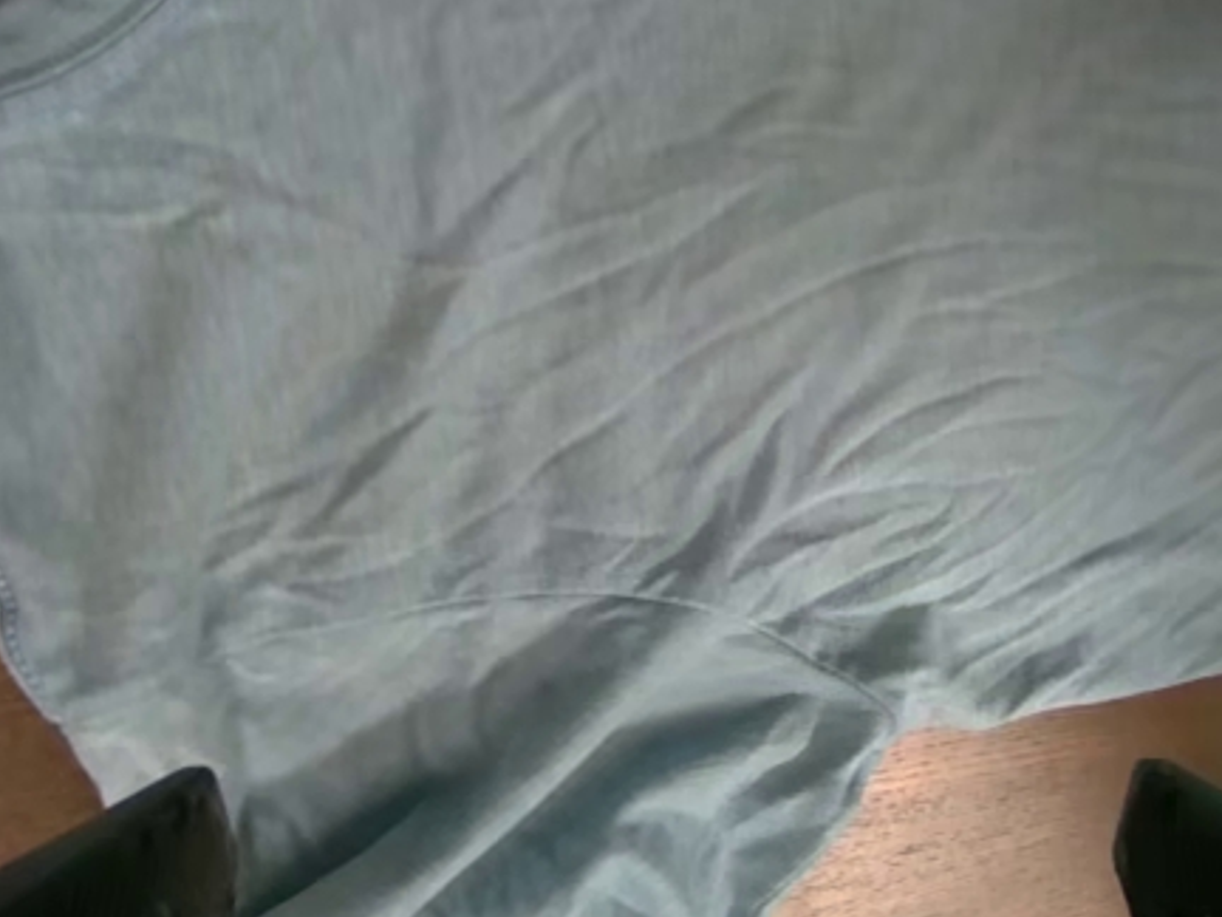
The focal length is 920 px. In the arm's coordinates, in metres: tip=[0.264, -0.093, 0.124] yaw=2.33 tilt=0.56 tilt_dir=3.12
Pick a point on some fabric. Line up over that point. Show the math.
Fabric: pixel (612, 386)
Where the gripper would land: (446, 590)
Gap right in the picture ≈ 0.042 m
Gap up in the picture ≈ 0.050 m
Picture right, in the arm's axes = (cos(yaw), sin(yaw)) = (cos(2.33), sin(2.33)) = (-0.688, 0.725)
Picture up, in the arm's axes = (-sin(yaw), cos(yaw)) = (-0.725, -0.688)
Move = gap right · picture right + gap up · picture up = 0.042 · (-0.688, 0.725) + 0.050 · (-0.725, -0.688) = (-0.065, -0.004) m
Goal = tip + move = (0.264, -0.093) + (-0.065, -0.004) = (0.199, -0.097) m
Distance to move = √((-0.065)² + (-0.004)²) = 0.065 m
Lined up before the move (within 0.02 m)? 0.065 ≥ 0.02, so no
